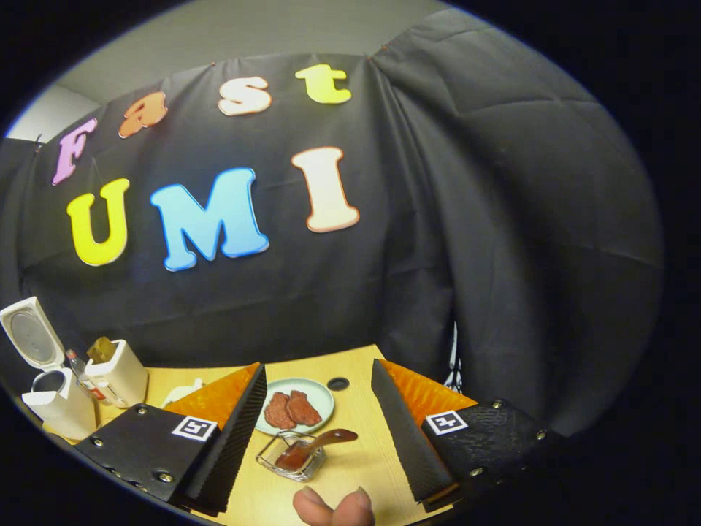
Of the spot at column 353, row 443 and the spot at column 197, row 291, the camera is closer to the spot at column 353, row 443.
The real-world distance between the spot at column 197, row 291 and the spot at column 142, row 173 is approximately 493 millimeters.
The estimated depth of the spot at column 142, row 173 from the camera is 477 millimeters.
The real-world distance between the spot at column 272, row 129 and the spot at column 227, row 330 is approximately 754 millimeters.
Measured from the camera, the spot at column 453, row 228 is 624 millimeters away.
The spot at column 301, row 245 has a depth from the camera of 680 millimeters.
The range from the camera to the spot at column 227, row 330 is 635 millimeters.
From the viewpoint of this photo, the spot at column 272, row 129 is 619 millimeters away.
